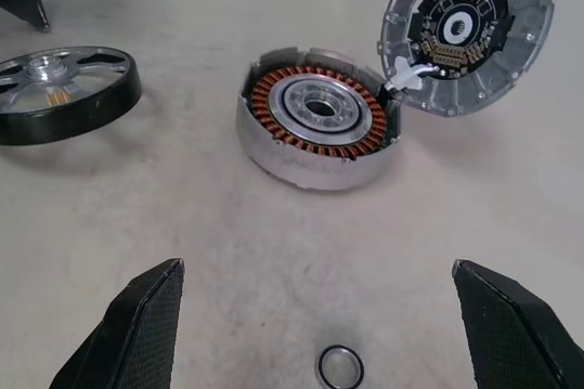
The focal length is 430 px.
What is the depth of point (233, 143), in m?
0.236
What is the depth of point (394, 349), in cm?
17.7
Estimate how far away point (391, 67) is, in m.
0.242
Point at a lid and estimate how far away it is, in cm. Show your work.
Position in the image: (469, 13)
Opposite edges: (381, 33), (546, 33)
Span in pixels = 546 - 381 = 165 px
Physical span ~ 8.3 cm
Depth = focal length * physical span / span in pixels = 430 * 8.3 / 165 = 21.6 cm
